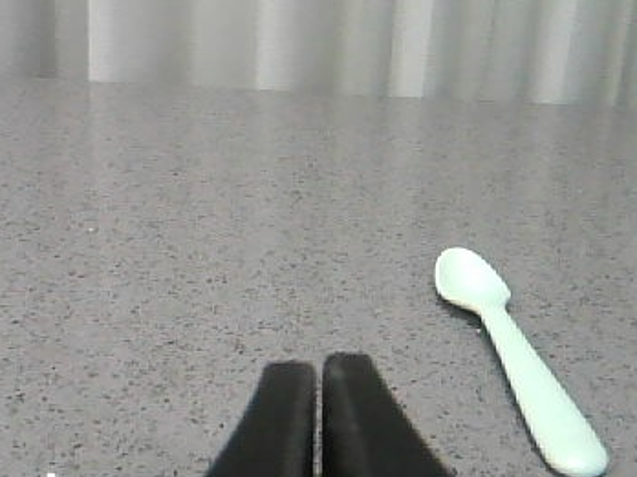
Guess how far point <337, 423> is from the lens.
Around 10.0 cm.

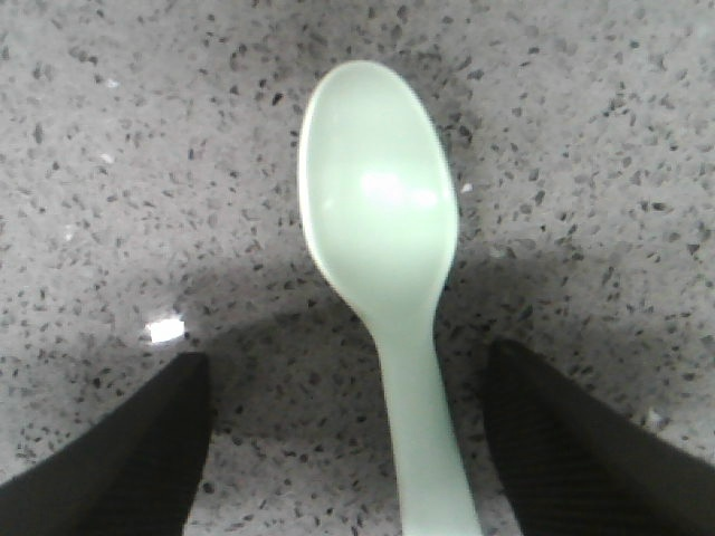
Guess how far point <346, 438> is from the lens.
Around 13.0 cm.

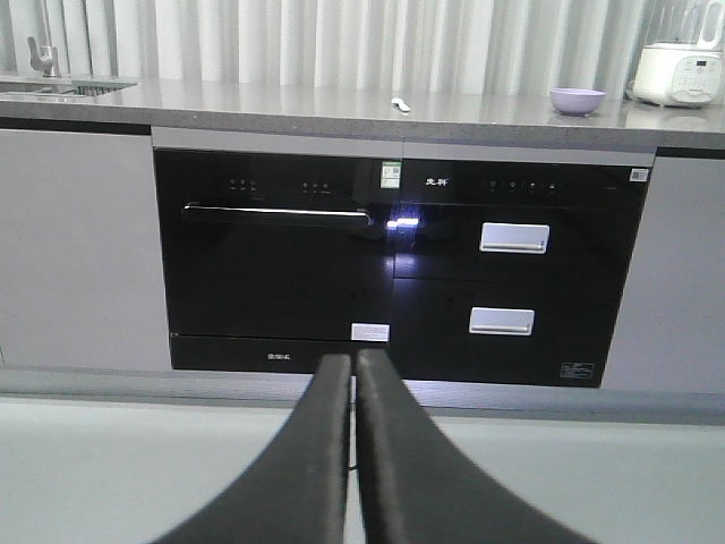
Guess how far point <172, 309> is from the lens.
Around 146.2 cm.

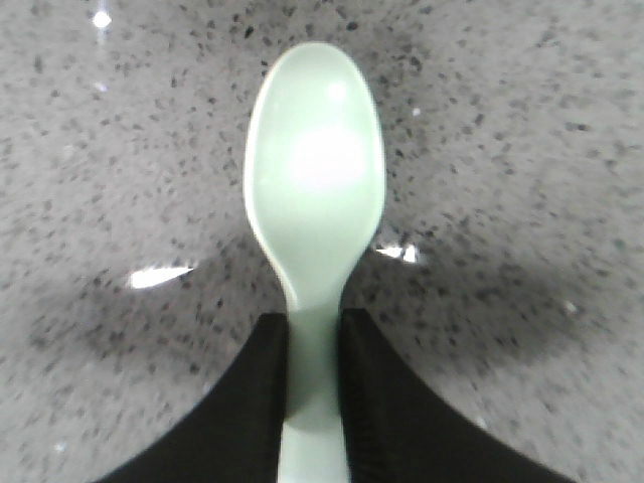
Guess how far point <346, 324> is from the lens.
Around 10.9 cm.

